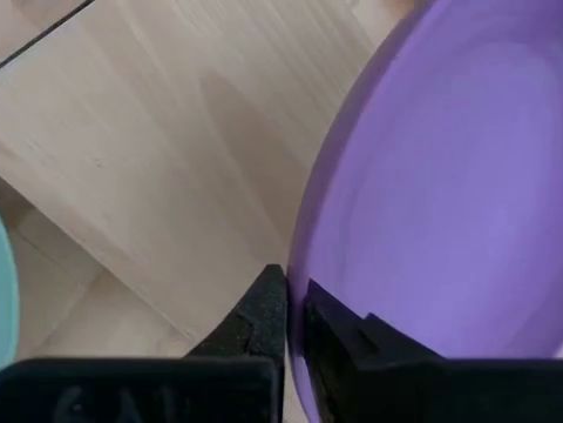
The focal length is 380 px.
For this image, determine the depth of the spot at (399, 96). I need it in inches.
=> 4.5 inches
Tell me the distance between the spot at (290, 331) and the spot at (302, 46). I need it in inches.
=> 6.6 inches
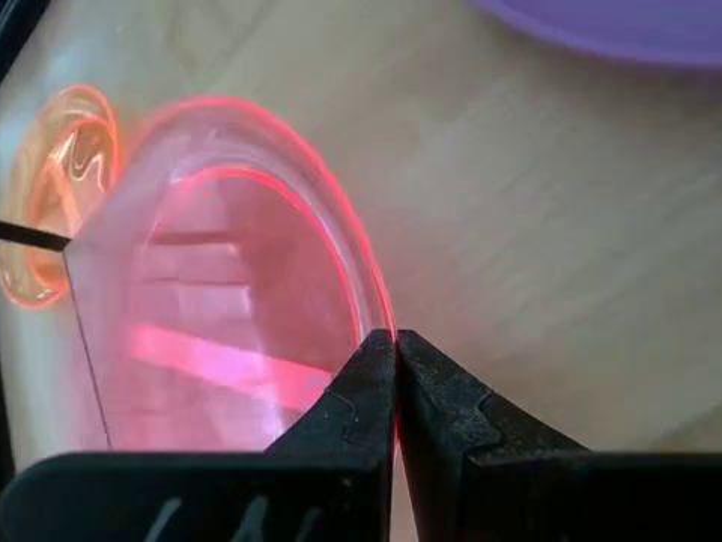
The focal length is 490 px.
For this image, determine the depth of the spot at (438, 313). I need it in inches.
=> 5.3 inches
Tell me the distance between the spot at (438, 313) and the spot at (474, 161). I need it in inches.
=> 1.7 inches
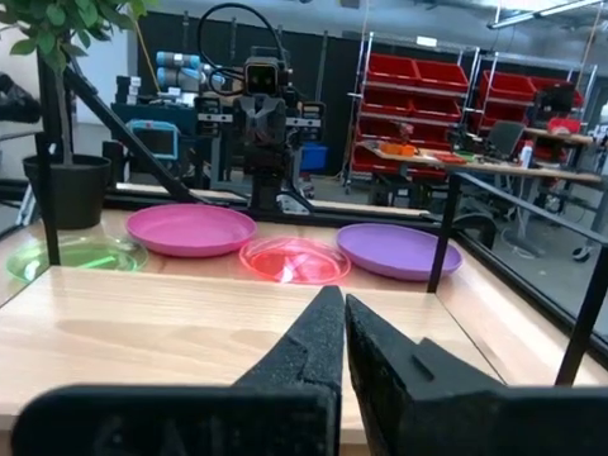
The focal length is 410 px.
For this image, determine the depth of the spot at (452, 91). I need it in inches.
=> 144.6 inches
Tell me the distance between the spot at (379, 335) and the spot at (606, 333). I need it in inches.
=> 102.9 inches
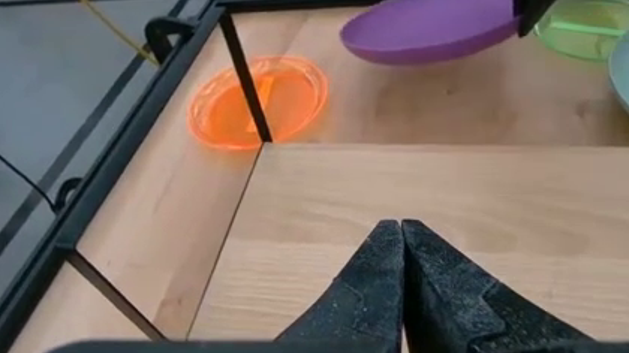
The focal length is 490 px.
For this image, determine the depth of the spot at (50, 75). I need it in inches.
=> 95.8 inches
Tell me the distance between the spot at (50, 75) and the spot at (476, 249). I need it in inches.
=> 101.3 inches
